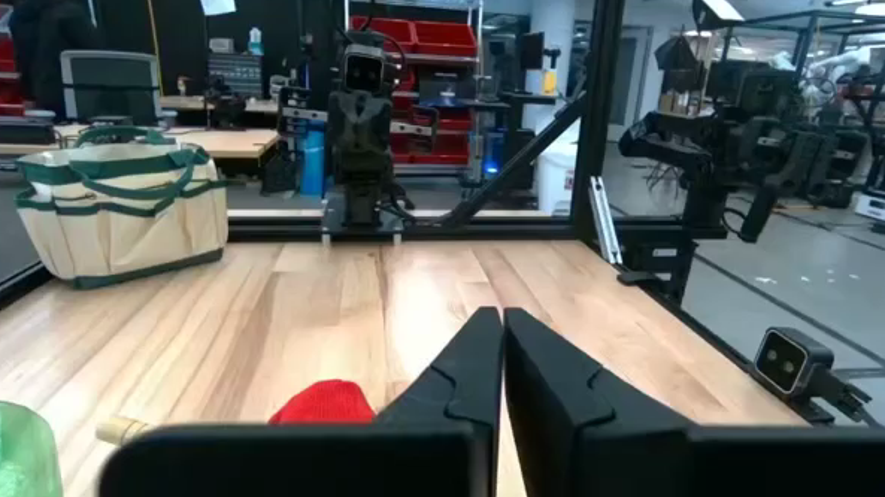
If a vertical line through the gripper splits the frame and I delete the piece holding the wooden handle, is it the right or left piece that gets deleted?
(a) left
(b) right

a

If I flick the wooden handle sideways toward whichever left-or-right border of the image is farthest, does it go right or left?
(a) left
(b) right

b

